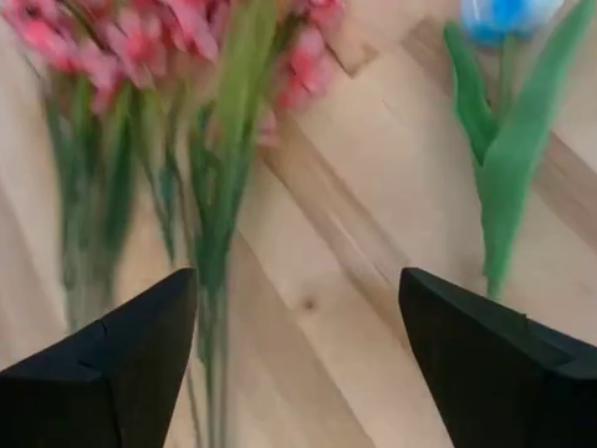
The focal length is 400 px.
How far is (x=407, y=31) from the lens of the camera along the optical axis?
0.617ft

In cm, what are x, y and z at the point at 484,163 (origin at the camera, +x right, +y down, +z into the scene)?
(6.8, -2.2, 15.3)

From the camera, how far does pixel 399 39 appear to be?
0.19 m

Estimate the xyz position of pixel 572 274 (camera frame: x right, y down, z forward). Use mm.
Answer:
(102, 19, 158)

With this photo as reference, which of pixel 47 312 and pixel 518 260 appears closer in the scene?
pixel 518 260

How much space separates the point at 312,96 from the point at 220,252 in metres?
0.09

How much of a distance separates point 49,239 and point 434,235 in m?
0.24

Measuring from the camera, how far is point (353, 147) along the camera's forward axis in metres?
0.19

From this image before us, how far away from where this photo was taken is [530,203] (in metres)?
0.17

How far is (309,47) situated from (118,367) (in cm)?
17.7

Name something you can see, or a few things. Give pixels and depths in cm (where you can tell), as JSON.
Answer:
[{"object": "white bud", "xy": [503, 19]}, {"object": "pink stems", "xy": [210, 213], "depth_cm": 20.3}]

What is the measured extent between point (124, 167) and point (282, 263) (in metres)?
0.11

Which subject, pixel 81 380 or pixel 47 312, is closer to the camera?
pixel 81 380

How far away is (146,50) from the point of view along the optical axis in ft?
0.69

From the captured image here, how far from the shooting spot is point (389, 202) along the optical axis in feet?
0.60

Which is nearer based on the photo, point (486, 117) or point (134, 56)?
point (486, 117)

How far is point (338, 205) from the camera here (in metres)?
0.19

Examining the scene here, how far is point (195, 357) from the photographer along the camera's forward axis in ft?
0.68
